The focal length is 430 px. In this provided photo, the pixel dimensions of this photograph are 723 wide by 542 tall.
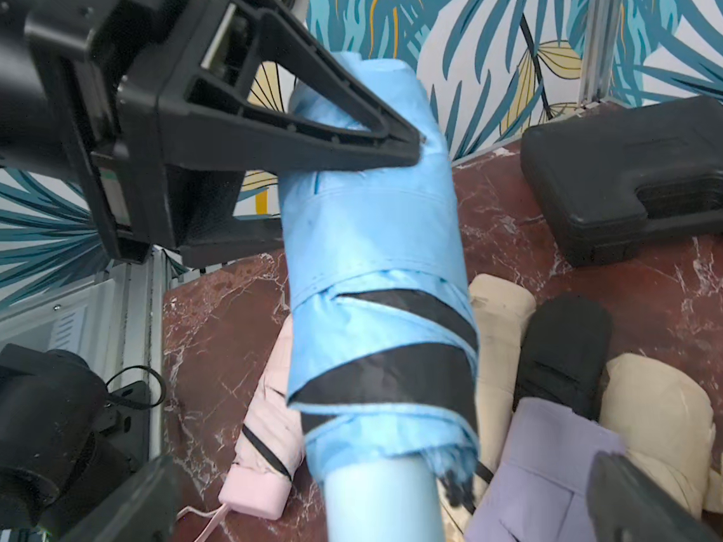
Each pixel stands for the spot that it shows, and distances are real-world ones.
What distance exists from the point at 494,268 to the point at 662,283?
160 millimetres

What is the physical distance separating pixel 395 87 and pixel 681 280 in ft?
1.276

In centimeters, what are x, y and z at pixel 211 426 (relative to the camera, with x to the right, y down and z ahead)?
(-13.5, 13.1, 41.4)

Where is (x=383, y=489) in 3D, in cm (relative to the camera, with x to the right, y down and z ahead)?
(0.6, 4.7, 10.5)

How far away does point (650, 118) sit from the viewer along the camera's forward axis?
1.556 ft

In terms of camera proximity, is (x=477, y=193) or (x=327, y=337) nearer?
(x=327, y=337)

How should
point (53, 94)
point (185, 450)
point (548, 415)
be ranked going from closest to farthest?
point (53, 94)
point (548, 415)
point (185, 450)

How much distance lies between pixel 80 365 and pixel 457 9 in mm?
562

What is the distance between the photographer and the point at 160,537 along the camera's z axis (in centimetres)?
9.5

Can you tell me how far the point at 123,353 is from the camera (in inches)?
19.48

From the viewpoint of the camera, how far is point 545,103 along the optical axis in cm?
69.6

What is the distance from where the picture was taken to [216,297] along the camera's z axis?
52.9 centimetres

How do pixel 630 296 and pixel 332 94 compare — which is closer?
pixel 332 94

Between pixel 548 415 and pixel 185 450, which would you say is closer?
pixel 548 415

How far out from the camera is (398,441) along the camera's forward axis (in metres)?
0.106

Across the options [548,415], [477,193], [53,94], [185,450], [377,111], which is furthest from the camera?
[477,193]

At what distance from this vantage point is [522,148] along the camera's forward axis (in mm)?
518

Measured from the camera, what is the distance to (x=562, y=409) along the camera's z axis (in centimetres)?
26.2

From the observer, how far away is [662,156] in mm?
424

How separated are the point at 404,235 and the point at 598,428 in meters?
0.203

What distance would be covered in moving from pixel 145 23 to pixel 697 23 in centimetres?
67.5

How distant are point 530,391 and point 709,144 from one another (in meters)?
0.331

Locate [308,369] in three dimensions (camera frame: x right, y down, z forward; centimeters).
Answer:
(-1.4, 2.5, 12.1)
